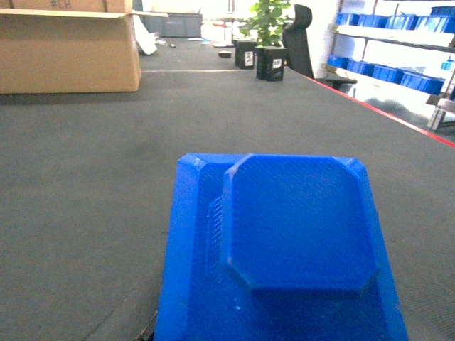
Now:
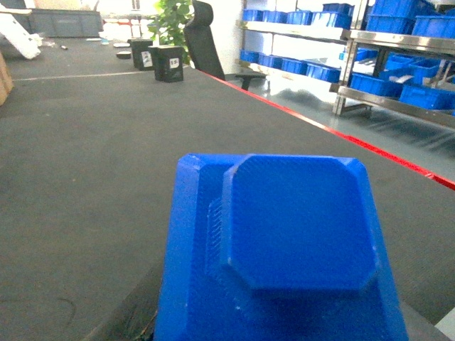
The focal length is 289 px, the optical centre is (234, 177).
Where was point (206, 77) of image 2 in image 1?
[304, 79]
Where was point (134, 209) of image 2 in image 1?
hidden
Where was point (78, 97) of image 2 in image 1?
[193, 88]
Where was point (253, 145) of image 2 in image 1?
[358, 145]
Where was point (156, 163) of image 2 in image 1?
[270, 150]
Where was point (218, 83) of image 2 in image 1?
[317, 85]
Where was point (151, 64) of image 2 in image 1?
[251, 63]
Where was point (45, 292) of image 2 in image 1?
hidden
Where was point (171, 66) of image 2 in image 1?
[274, 66]
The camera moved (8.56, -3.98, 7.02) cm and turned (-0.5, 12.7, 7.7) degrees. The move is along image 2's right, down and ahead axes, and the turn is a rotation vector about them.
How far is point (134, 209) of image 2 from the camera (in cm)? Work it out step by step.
Same point in image 1: hidden, so can't triangulate
Depth ≈ 45.4 cm
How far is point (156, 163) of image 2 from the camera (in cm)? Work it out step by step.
Same point in image 1: (270, 150)
Lens distortion: small
With the camera's turn undone = (270, 150) rotated by (0.5, -12.7, -7.7) degrees = (202, 147)
Shift in x = 202 − 156 = 46 px
Pixels from centre = 202 − 234 = -32 px
Depth = (focal length × move right − pixels from centre × move ahead) / shift = (289 × 8.56 − (-32) × 7.02) / 46 = (2473.84 − (-224.64)) / 46 = 2698.48 / 46 = 58.7 cm
